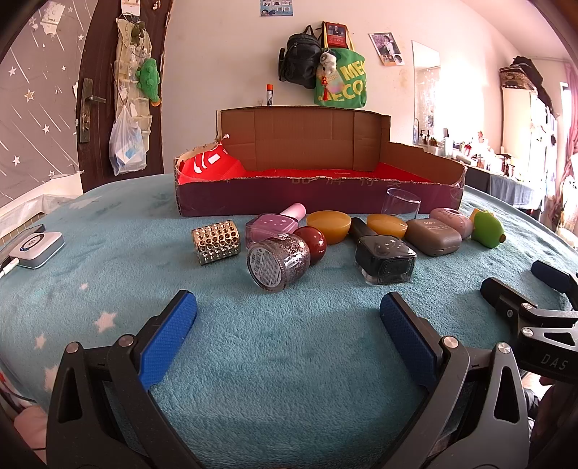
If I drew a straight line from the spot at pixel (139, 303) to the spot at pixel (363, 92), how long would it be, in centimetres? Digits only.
139.6
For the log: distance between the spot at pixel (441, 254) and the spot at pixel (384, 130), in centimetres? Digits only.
37.0
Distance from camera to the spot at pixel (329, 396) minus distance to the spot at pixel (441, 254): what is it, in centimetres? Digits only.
-8.7
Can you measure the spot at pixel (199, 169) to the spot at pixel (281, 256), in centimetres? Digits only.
22.5
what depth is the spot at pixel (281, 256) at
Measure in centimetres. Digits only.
11.8
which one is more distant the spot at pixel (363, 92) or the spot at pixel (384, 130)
spot at pixel (363, 92)
